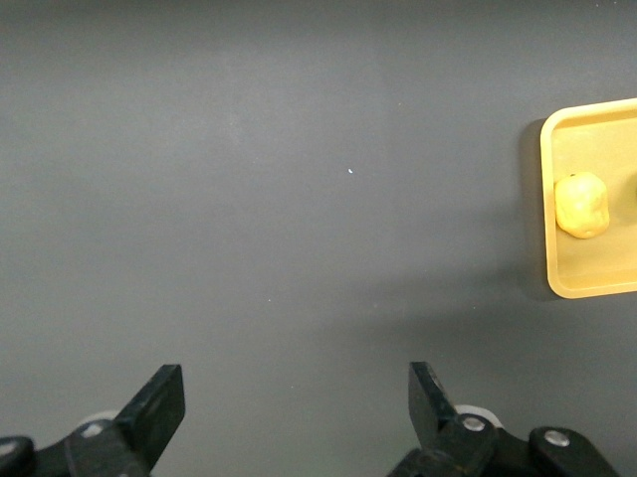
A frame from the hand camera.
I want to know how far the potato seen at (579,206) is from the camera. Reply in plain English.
About 505 millimetres from the camera.
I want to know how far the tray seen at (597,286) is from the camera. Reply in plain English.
About 548 millimetres from the camera.
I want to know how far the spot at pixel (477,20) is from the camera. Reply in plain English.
About 519 millimetres from the camera.
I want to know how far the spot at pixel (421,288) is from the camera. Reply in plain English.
About 576 millimetres from the camera.
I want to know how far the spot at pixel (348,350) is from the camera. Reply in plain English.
About 593 millimetres from the camera.
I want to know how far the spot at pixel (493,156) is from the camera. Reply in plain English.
About 545 millimetres from the camera.
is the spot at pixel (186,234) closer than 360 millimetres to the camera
No
